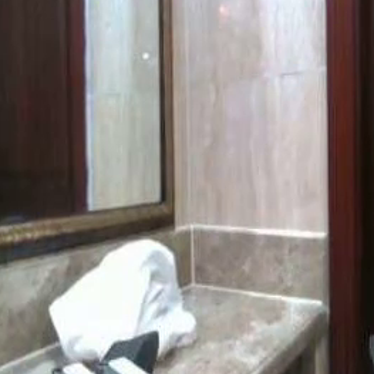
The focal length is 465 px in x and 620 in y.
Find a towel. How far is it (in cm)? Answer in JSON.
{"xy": [122, 300], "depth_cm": 75.6}
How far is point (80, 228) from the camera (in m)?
0.878
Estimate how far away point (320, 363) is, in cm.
110.3
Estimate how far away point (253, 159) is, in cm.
117.9
